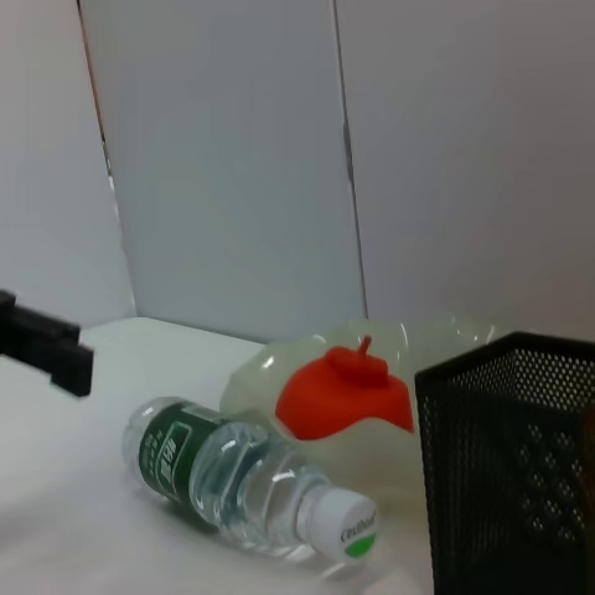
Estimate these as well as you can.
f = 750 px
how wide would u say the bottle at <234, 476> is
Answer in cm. Around 6.1 centimeters across.
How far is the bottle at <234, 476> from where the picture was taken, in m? Looks like 0.386 meters.
